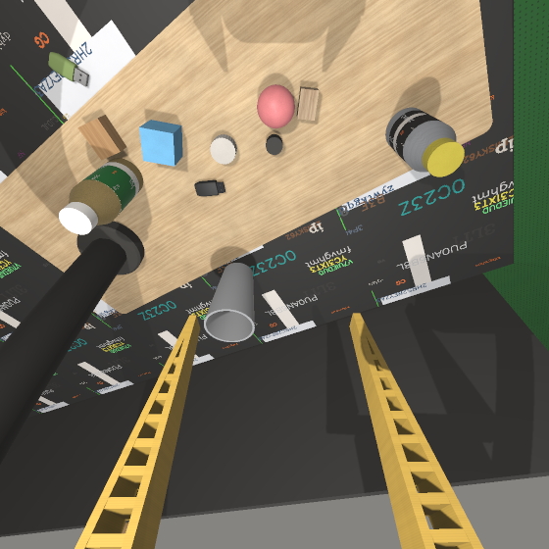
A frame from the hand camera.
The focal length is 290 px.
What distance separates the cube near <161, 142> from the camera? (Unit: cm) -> I'd say 31.1 centimeters.
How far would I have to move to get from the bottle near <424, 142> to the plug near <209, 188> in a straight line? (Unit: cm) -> Best guess: 24.7 centimeters.
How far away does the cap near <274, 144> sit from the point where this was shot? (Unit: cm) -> Depth: 33.1 centimeters.
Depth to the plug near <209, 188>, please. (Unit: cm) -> 37.1 centimeters from the camera.
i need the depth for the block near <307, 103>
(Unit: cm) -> It's 30.2 centimeters away.
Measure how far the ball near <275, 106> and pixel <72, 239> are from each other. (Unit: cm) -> approx 36.3 centimeters
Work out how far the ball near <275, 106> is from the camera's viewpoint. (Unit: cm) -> It's about 28.3 centimeters away.
